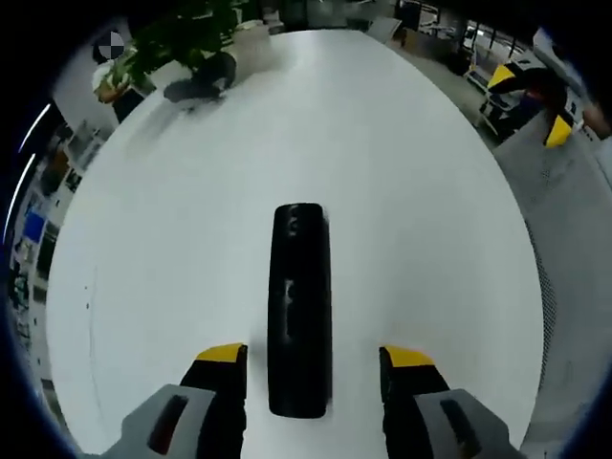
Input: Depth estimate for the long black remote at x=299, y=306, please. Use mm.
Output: Roughly 132 millimeters from the viewpoint.
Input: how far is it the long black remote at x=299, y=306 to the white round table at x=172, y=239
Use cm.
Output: About 15.3 centimeters, straight-line.
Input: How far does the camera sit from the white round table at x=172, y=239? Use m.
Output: 0.174 meters from the camera.
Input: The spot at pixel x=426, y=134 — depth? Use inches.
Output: Roughly 8.2 inches from the viewpoint.
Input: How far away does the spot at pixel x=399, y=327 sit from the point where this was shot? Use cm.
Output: It's about 13.5 centimeters away.
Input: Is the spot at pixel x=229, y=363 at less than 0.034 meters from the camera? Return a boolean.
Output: false
